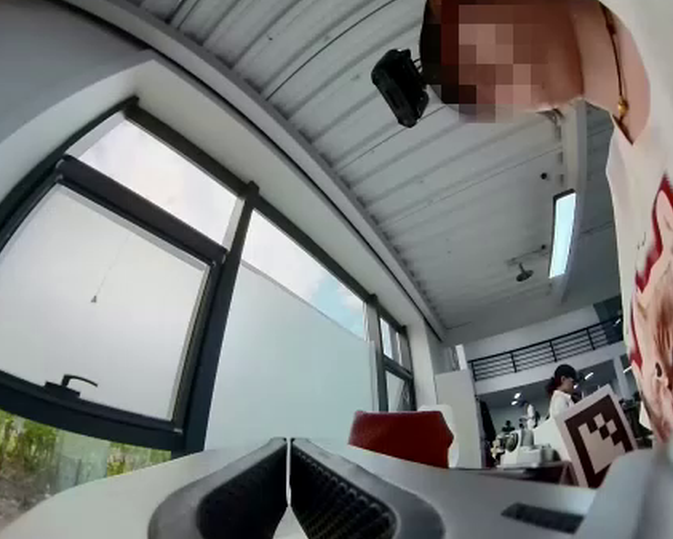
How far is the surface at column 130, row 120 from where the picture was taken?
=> 1.03 metres.
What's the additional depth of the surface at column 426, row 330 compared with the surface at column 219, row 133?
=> by 1.81 metres
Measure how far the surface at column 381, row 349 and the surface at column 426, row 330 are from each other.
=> Roughly 1.16 metres in a straight line.
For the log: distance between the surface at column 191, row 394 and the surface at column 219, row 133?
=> Straight line: 1.50 metres.
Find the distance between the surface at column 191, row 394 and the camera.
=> It's about 0.69 metres away.
